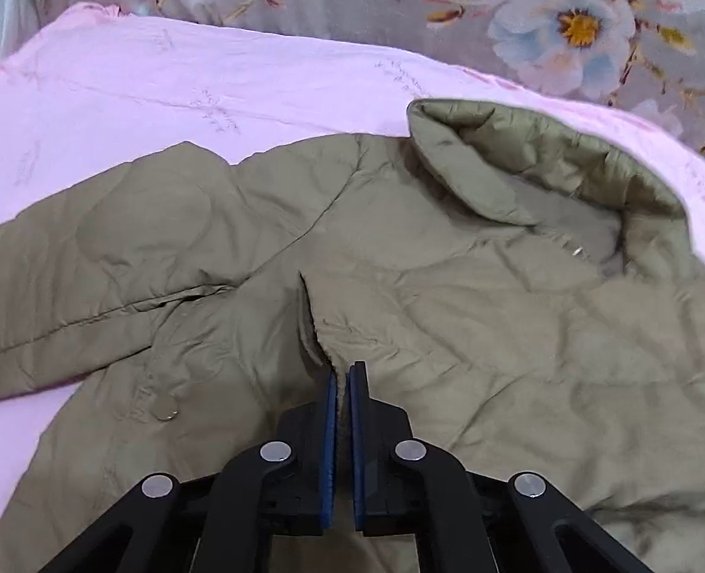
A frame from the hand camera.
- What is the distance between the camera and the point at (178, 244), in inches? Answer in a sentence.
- Along the camera's viewing axis, the point at (178, 244) is 7.5 inches out.
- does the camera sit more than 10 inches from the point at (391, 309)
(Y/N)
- N
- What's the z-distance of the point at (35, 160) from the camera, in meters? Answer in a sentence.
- Along the camera's viewing axis, the point at (35, 160) is 0.274 meters out.
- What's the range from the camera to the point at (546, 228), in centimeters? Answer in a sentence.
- The distance between the lens and the point at (546, 228) is 26.3 centimeters.
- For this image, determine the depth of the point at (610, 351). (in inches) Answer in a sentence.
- The point at (610, 351) has a depth from the camera of 6.6 inches.
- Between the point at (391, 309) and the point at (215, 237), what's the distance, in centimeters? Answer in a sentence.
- The straight-line distance between the point at (391, 309) and the point at (215, 237) is 10.4 centimeters.
